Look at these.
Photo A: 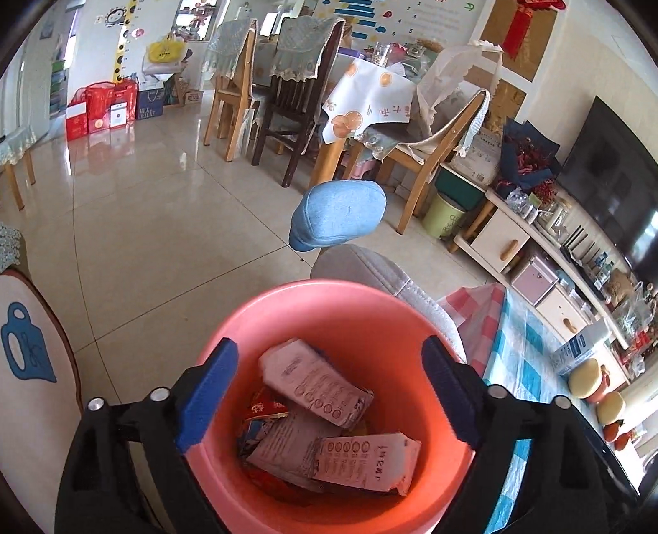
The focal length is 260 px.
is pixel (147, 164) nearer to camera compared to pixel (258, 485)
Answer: Nope
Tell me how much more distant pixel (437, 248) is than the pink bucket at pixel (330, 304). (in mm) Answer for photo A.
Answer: Approximately 1180 mm
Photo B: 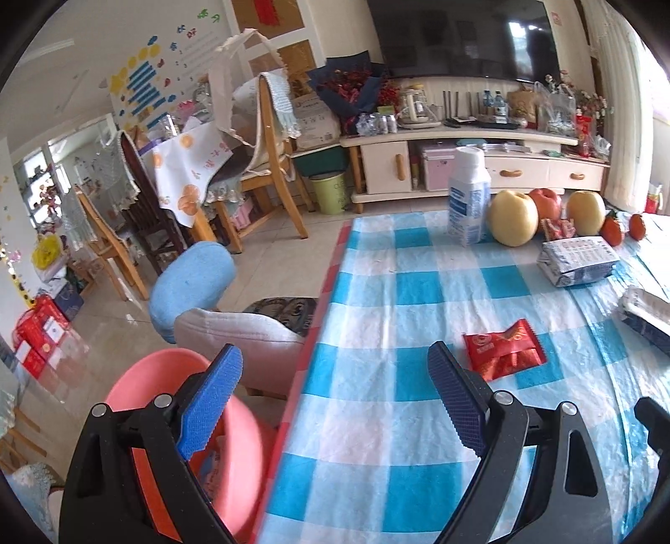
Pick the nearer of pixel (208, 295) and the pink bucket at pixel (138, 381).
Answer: The pink bucket at pixel (138, 381)
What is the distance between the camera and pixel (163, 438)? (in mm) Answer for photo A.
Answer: Approximately 45 mm
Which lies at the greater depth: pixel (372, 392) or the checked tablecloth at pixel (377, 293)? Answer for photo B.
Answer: The checked tablecloth at pixel (377, 293)
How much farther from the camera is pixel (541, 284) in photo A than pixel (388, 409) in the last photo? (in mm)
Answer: 854 mm
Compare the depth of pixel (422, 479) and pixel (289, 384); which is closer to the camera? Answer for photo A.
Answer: Pixel (422, 479)
